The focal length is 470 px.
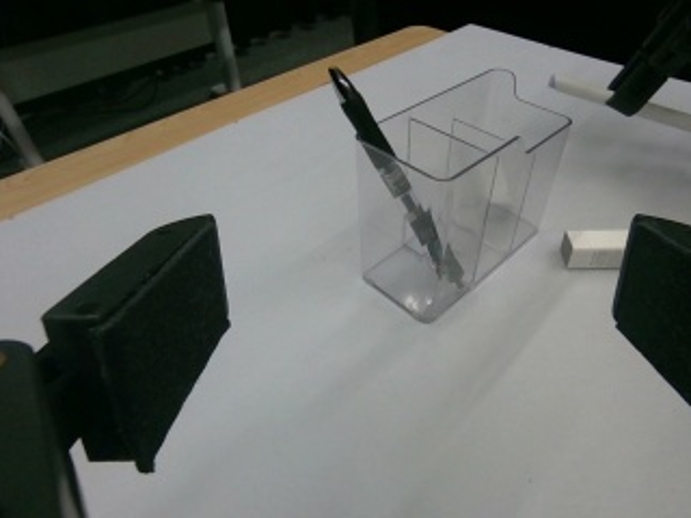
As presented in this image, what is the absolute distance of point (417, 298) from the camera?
0.884 feet

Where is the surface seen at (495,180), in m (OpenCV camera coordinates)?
(0.077, -0.041, 0.235)

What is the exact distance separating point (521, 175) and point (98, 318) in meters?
0.238

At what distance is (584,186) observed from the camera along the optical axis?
365 mm

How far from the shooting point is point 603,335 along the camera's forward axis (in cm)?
26.1

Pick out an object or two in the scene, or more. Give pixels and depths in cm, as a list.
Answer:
- black pen (387, 171): 22.9 cm
- white block (592, 249): 28.6 cm
- organizer (469, 184): 21.9 cm

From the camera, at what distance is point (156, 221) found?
364 mm

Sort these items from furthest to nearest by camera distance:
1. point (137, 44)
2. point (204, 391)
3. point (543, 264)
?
point (137, 44), point (543, 264), point (204, 391)

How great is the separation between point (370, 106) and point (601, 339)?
1.071ft

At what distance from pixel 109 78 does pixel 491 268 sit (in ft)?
7.438

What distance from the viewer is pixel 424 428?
229mm

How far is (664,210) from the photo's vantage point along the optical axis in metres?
0.337

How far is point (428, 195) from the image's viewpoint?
217mm

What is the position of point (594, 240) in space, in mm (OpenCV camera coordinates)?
(162, -12, 290)

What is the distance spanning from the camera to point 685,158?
0.383 meters

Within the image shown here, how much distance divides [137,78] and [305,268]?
2267 mm

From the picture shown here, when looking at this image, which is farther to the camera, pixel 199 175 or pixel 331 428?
pixel 199 175

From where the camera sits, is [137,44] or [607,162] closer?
[607,162]
